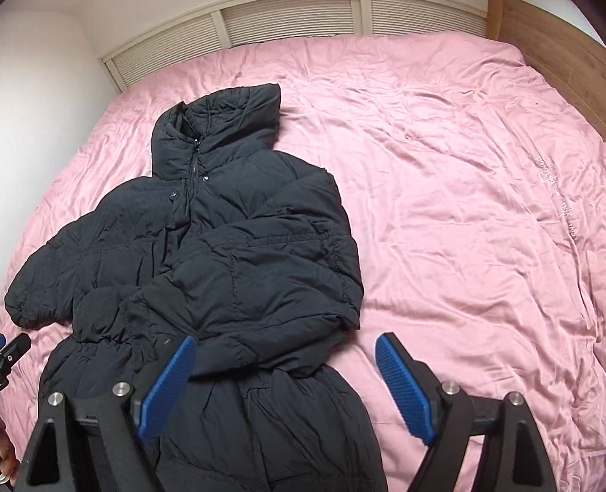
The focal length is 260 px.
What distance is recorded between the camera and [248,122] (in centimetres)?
44.7

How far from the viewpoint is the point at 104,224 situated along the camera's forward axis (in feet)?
1.309

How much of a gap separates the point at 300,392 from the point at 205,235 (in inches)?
8.79

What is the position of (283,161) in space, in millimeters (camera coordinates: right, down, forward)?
(-30, -139, 408)

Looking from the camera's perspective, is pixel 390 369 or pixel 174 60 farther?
pixel 174 60

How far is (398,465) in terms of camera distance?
211 mm

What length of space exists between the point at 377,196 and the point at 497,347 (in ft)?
0.985

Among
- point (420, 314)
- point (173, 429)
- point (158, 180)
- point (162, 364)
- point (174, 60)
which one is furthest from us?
point (174, 60)

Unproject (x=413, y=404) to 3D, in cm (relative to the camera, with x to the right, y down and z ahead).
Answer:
(3.8, 5.2, 6.9)

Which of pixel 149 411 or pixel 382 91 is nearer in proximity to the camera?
pixel 149 411

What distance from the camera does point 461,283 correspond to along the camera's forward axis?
318 mm

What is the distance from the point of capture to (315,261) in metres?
0.314

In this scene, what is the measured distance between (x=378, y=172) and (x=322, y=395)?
0.362m

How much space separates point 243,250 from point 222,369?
13.7 centimetres

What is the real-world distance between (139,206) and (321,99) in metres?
0.492

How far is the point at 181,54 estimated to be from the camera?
103.8 centimetres

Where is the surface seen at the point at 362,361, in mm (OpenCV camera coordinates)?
(76, 142, 294)

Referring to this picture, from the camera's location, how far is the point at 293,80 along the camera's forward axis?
0.657 m

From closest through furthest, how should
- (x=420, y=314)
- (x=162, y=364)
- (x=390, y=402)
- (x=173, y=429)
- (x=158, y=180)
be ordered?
(x=162, y=364)
(x=173, y=429)
(x=390, y=402)
(x=420, y=314)
(x=158, y=180)

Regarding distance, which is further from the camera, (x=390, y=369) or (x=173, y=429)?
(x=173, y=429)

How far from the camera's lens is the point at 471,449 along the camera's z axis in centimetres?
20.0

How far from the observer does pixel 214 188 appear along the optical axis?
39.8 centimetres

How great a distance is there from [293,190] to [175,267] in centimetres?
18.5
